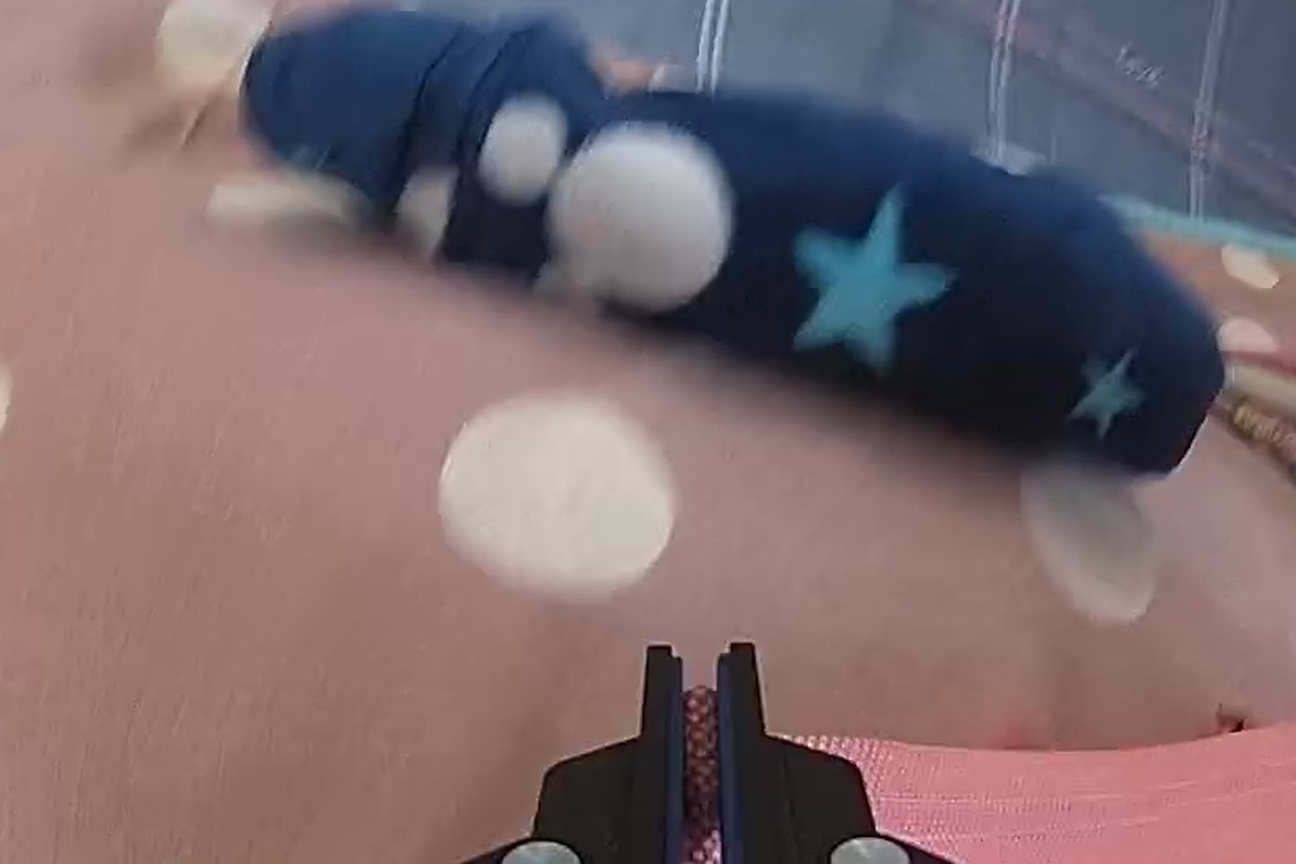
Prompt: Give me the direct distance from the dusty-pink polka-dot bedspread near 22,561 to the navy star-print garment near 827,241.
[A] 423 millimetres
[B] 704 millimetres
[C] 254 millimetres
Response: [C]

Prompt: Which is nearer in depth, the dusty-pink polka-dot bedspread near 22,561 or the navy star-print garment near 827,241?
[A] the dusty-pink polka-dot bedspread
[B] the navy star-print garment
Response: [A]

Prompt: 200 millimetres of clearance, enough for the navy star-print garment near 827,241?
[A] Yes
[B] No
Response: [A]

